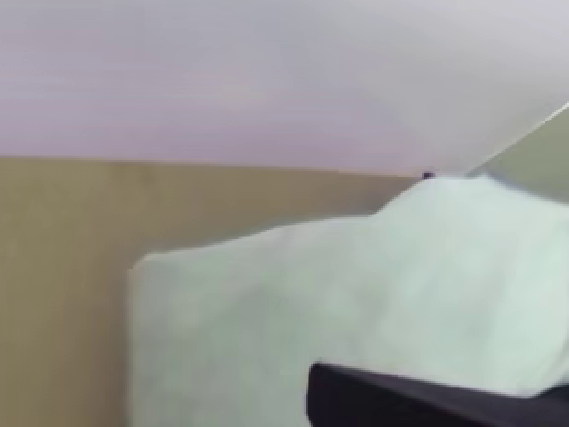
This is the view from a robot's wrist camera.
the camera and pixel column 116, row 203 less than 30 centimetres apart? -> no
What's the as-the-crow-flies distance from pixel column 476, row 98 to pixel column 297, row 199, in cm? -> That's roughly 47.5 centimetres.
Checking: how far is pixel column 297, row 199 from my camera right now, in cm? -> I'd say 63.5 centimetres.
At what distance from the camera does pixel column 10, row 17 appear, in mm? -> I'd estimate 471 millimetres.
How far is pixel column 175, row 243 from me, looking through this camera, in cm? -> 50.8 centimetres.
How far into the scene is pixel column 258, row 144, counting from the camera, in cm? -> It's about 84.6 centimetres away.
